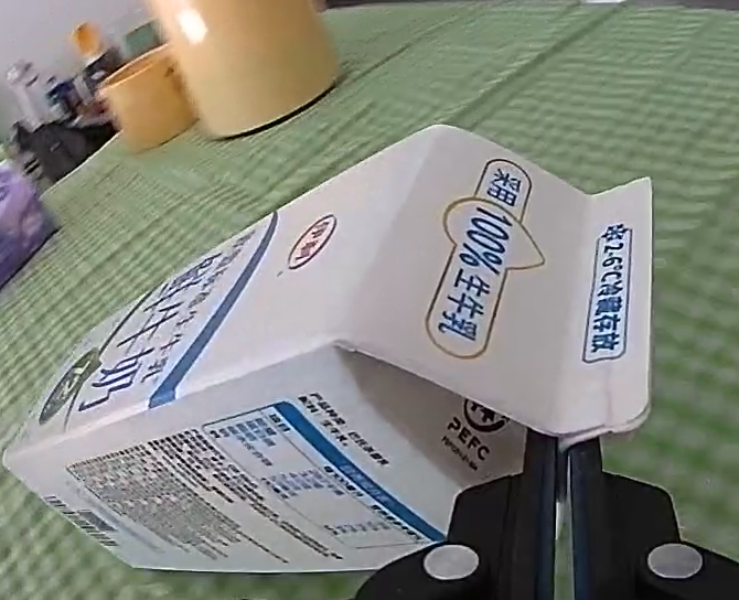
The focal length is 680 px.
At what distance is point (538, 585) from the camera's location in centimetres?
7.9

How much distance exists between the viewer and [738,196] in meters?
0.277

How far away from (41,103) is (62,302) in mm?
1861

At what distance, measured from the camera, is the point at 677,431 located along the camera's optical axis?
206 mm

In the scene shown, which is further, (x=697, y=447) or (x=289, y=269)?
(x=697, y=447)

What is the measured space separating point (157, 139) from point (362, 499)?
0.584 m

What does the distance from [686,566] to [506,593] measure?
0.074ft

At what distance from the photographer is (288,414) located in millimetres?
126

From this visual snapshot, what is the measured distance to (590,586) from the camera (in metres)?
0.077

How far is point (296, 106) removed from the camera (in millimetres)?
561

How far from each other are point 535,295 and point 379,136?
353mm

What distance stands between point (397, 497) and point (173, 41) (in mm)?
517

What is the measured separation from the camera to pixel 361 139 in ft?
1.536

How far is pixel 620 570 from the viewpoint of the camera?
78 millimetres

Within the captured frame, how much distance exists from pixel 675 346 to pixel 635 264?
0.400ft

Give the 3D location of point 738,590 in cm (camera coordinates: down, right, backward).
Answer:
(3.6, 4.1, -6.6)

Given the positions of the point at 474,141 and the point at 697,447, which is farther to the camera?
the point at 697,447

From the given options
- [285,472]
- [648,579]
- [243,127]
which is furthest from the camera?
[243,127]

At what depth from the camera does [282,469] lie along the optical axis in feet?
0.464

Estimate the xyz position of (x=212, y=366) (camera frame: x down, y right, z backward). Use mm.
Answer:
(13, -32, -134)

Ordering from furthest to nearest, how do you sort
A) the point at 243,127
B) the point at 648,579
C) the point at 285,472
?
1. the point at 243,127
2. the point at 285,472
3. the point at 648,579

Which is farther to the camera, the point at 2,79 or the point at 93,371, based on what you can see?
the point at 2,79

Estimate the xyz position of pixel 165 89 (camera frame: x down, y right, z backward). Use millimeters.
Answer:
(-197, -210, -629)
